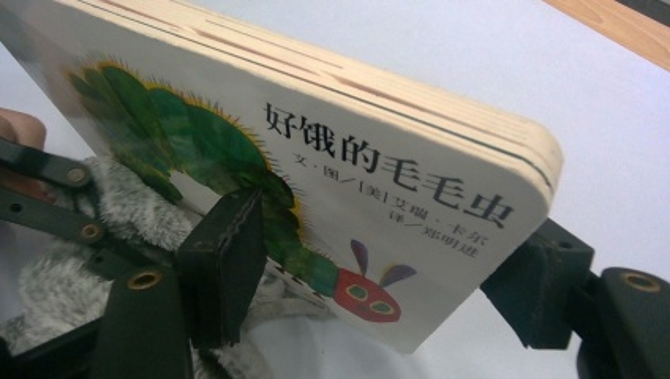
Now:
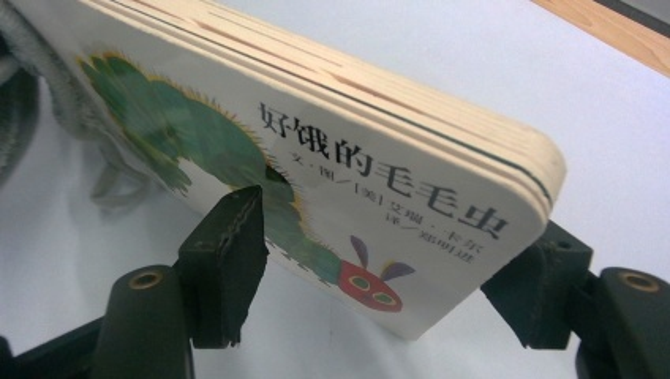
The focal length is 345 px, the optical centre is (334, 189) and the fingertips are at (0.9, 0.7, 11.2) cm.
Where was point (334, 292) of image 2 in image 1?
[328, 306]
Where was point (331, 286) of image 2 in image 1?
[325, 299]
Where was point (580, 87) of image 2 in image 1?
[587, 89]
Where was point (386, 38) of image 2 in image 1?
[385, 40]
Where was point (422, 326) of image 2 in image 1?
[421, 334]
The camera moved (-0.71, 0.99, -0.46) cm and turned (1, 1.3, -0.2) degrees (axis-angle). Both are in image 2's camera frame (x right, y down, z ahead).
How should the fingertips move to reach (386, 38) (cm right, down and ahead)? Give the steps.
Same point in image 1: (385, 40)
Lens distortion: small
With the camera's turn undone = (385, 40) rotated by (-1, -1.3, 0.2) degrees = (377, 48)
Parallax in y = 48 − 38 = 10 px
Pixels from centre = 48 − 189 = -141 px
Depth = (focal length × move down − pixels from centre × move ahead) / parallax = (345 × 0.99 − (-141) × (-0.46)) / 10 = (341.55 − 64.86) / 10 = 276.69 / 10 = 27.7 cm
Right of the camera = (x − centre x) × depth / focal length = (386 − 334) × 27.7 / 345 = 4.2 cm
Down from the camera = (y − centre y) × depth / focal length = (38 − 189) × 27.7 / 345 = -12.1 cm
From the fingertips = (right, down, depth) − fingertips = (4.2, -12.1, 27.7) − (0.9, 0.7, 11.2) = (3.3, -12.8, 16.5) cm
Would the fingertips close on that exact spot? no
